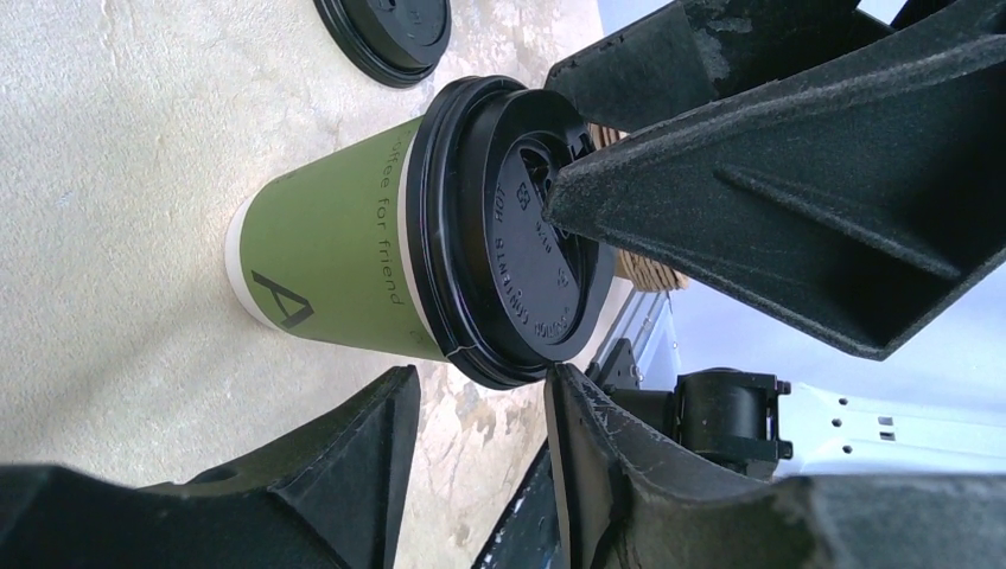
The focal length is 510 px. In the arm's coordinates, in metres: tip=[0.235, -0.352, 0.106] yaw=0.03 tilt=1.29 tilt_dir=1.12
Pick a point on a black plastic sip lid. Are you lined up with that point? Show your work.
Black plastic sip lid: at (511, 277)
Going straight down, the gripper lands at: (483, 375)
Gap right in the picture ≈ -0.018 m (measured in the arm's xy plane; from this camera angle, the point appears right of the landing spot)
Gap up in the picture ≈ 0.024 m
Picture right, in the arm's axes = (cos(yaw), sin(yaw)) = (cos(0.03), sin(0.03)) = (1.000, 0.030)
Picture up, in the arm's axes = (-sin(yaw), cos(yaw)) = (-0.030, 1.000)
Move = gap right * picture right + gap up * picture up = -0.018 * (1.000, 0.030) + 0.024 * (-0.030, 1.000) = (-0.019, 0.023) m
Goal = tip + move = (0.235, -0.352) + (-0.019, 0.023) = (0.216, -0.329) m
Length of the move = sqrt((-0.019)^2 + 0.023^2) = 0.030 m
Lined up (within 0.02 m)? 0.030 >= 0.02, so no
